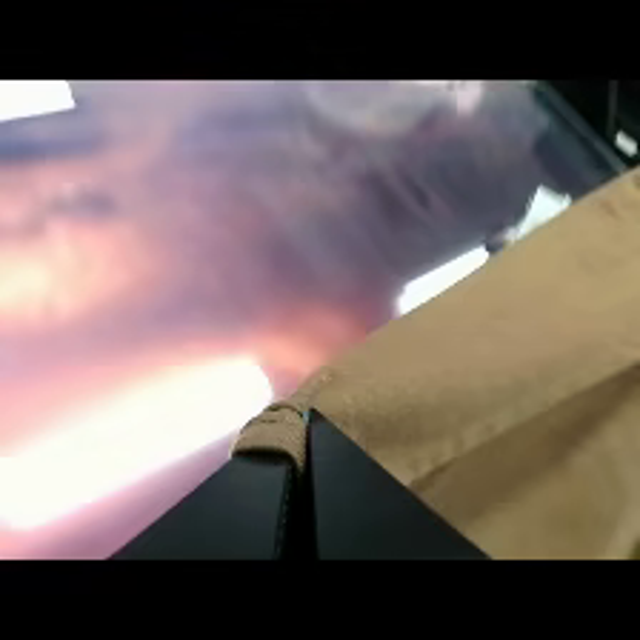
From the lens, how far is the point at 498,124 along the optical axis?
1023 mm

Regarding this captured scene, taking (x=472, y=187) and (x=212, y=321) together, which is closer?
(x=212, y=321)

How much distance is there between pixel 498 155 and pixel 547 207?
0.101 meters

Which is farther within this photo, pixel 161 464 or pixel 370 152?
pixel 370 152

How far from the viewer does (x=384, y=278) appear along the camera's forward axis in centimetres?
78.8

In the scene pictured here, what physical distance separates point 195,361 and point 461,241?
16.11 inches

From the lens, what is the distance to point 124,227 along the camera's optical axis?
676mm

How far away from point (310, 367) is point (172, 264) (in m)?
0.171

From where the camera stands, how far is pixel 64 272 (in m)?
0.624

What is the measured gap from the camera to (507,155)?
0.996 m

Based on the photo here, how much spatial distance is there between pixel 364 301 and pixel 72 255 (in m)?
0.310

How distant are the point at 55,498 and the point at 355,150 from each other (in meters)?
0.563

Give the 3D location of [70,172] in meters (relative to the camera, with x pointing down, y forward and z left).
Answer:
(-0.158, 0.683, 0.227)

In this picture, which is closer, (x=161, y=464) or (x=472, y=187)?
(x=161, y=464)

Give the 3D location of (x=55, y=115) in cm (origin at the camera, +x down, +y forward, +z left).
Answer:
(-22.3, 71.1, 25.1)

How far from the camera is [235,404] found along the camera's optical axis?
62.7 centimetres

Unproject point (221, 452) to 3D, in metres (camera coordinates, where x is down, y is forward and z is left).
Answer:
(0.107, 0.599, 0.067)

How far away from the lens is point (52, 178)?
671 millimetres

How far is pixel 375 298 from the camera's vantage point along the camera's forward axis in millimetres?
769

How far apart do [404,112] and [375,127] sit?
6.7 centimetres

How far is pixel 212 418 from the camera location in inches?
24.04
